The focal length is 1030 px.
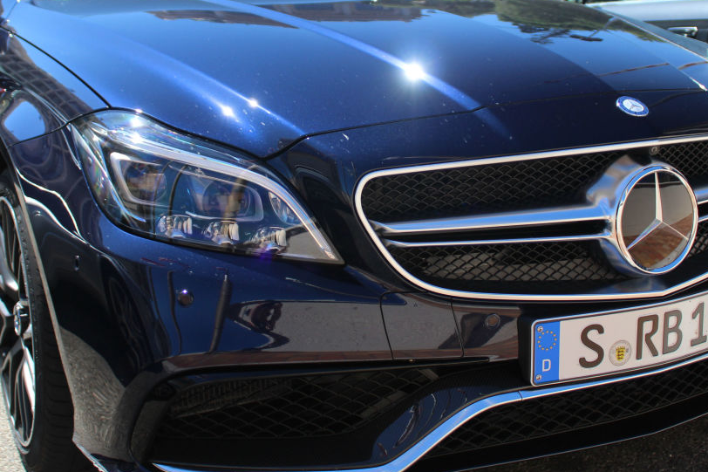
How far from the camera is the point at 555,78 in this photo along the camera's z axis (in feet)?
7.07

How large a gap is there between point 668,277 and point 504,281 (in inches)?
13.7

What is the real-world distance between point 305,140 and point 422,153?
219 millimetres

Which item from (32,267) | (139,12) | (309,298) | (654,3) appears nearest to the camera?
(309,298)

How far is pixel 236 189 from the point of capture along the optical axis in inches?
73.2

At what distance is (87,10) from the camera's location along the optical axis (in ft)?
8.78

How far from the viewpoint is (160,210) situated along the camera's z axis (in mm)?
1863

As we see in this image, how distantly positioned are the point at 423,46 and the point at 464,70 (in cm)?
17

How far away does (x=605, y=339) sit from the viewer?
1919 mm

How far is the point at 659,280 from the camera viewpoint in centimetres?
199

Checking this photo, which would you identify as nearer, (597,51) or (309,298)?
(309,298)

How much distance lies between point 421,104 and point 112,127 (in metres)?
0.61

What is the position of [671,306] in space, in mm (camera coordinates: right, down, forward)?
(612, 136, 1983)

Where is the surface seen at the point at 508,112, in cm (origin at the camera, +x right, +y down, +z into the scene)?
(31, -24, 202)

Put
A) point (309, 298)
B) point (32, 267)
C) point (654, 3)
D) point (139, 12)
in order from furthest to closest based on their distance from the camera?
1. point (654, 3)
2. point (139, 12)
3. point (32, 267)
4. point (309, 298)

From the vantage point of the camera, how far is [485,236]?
6.26ft

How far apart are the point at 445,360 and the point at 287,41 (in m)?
0.87

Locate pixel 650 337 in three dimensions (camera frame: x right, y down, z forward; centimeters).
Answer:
(57, 19, 197)

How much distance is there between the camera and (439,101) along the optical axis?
203 centimetres

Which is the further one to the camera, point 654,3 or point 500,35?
point 654,3

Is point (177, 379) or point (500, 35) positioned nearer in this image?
point (177, 379)

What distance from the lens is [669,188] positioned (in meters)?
2.01

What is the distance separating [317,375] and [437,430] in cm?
23
